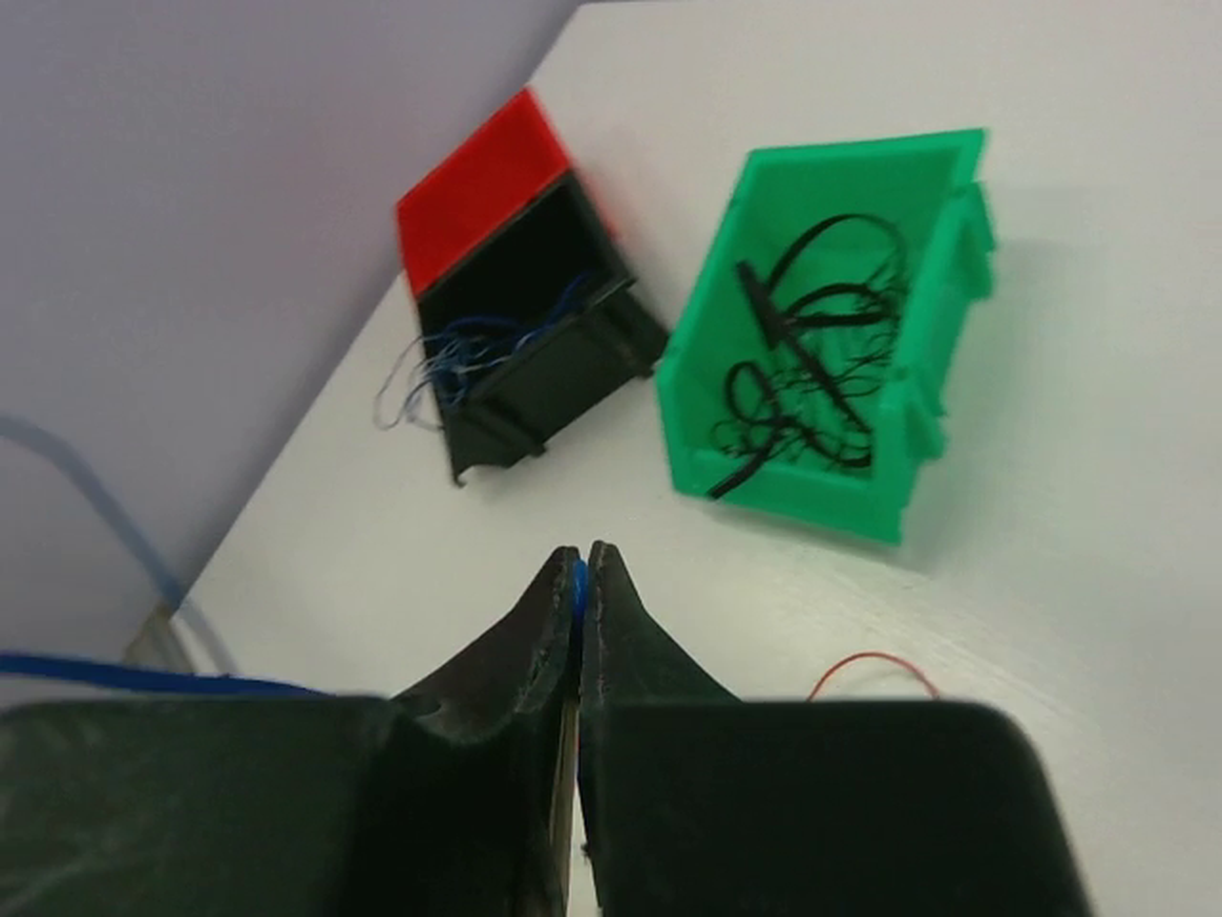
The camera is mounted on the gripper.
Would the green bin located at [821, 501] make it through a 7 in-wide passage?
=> Yep
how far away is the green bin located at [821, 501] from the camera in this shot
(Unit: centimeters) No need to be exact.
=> Approximately 34 cm
